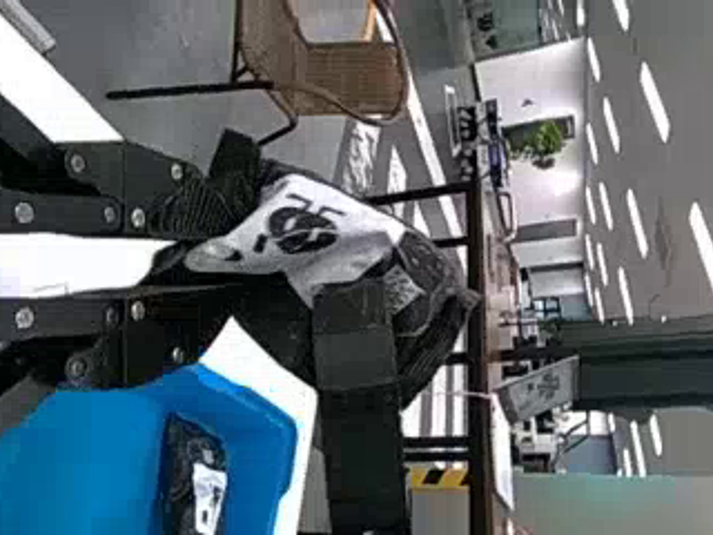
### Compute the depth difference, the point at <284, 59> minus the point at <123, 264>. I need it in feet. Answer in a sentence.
The additional distance from the camera to the point at <284, 59>, beyond the point at <123, 264>, is 3.4 feet.

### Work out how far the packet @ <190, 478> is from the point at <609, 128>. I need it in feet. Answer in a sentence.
Measured point to point, the packet @ <190, 478> and the point at <609, 128> are 28.2 feet apart.

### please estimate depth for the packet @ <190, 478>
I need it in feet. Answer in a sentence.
The packet @ <190, 478> is at a depth of 1.5 feet.

